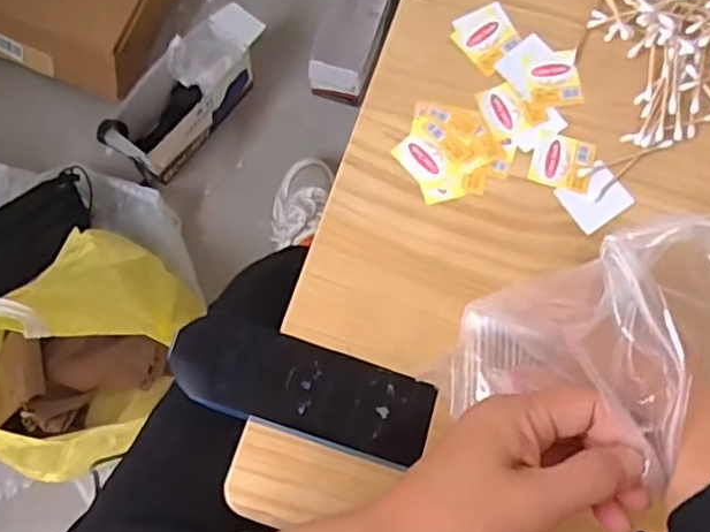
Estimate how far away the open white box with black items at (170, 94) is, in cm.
96.4
